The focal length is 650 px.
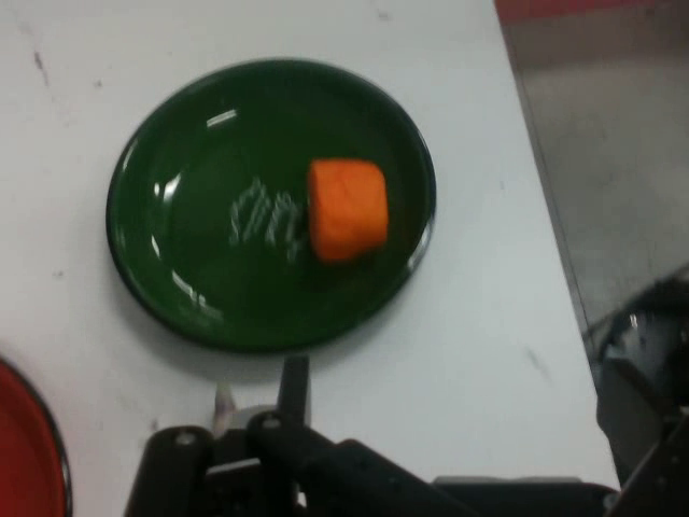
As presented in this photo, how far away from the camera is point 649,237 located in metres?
1.02

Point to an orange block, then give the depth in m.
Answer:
(347, 209), 0.396 m

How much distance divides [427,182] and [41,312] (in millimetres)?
269

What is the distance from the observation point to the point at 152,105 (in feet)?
1.63

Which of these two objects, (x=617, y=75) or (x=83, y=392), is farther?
(x=617, y=75)

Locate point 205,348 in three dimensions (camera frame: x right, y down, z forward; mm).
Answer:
(-90, 58, 419)

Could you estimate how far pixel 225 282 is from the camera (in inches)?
16.94

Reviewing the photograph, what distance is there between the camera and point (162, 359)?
1.368 ft

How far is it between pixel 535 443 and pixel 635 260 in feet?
2.32

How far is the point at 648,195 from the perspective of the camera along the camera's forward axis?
1.05 m

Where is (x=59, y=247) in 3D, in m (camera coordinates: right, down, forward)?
(-0.197, -0.007, 0.453)

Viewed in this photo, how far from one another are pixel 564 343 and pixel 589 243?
659 mm

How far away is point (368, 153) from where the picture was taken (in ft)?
1.52

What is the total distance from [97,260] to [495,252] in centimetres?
27.0

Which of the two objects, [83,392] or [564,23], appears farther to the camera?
[564,23]

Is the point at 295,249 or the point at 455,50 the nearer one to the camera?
the point at 295,249

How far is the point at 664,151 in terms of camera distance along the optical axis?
1082 mm

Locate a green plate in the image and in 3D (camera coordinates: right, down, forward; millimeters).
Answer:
(182, 226), at (-111, -21, 446)

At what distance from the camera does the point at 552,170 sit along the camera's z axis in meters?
1.08
